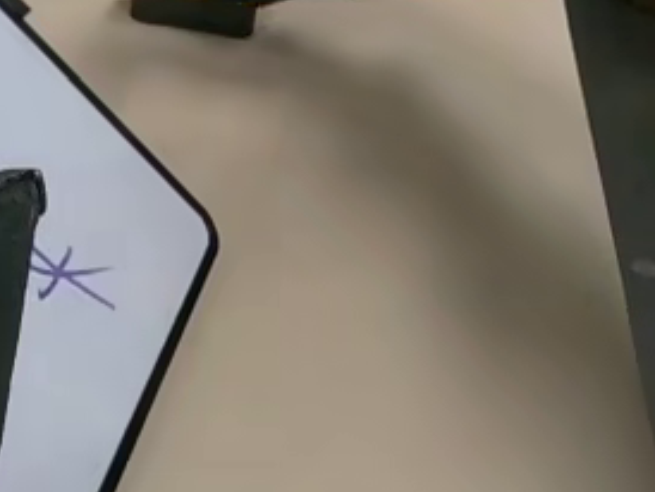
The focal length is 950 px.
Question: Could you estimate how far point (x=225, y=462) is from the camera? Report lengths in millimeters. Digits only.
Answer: 277

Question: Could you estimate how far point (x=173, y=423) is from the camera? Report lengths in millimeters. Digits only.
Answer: 284

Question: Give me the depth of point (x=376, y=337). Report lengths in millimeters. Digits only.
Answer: 330

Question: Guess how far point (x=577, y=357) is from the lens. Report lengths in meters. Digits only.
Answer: 0.339

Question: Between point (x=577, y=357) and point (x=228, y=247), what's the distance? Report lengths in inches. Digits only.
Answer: 5.1

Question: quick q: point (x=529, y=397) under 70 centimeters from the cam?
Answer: yes

